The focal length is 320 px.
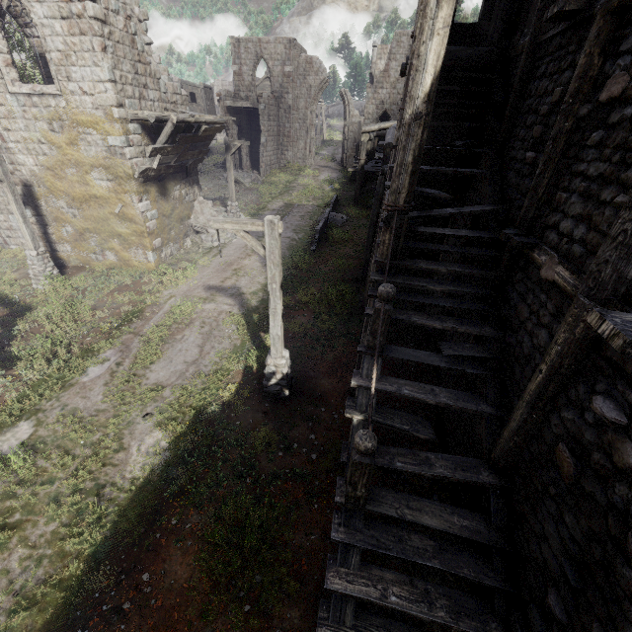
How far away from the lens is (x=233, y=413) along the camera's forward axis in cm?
828

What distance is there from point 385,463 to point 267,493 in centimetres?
303

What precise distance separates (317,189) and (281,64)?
1385 centimetres

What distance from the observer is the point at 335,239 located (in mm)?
17906

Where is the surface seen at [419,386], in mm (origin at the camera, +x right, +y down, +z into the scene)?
(1697, 1161, 5195)

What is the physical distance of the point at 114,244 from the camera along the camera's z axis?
14.5m

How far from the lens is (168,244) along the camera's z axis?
15.8 metres

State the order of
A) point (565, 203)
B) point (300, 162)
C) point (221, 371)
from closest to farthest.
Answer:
point (565, 203), point (221, 371), point (300, 162)

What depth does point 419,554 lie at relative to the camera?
421cm

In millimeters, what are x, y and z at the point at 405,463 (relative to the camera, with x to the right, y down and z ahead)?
(1347, 2225, 4762)

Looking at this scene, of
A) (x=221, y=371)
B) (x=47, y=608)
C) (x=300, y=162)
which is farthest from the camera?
(x=300, y=162)

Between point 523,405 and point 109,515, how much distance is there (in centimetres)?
740

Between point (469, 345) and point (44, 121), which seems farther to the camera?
point (44, 121)

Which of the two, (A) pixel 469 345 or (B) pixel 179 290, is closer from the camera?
(A) pixel 469 345

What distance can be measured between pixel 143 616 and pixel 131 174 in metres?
13.9

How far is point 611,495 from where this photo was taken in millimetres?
2650

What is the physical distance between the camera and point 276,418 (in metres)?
8.19

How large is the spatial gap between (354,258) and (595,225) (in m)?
13.4

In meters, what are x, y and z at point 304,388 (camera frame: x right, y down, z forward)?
(-0.33, 2.08, 9.07)

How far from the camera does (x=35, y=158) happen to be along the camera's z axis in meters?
13.0

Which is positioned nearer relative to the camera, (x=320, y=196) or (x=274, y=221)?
(x=274, y=221)

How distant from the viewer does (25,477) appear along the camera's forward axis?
21.6 feet

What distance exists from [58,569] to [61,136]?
47.4 ft
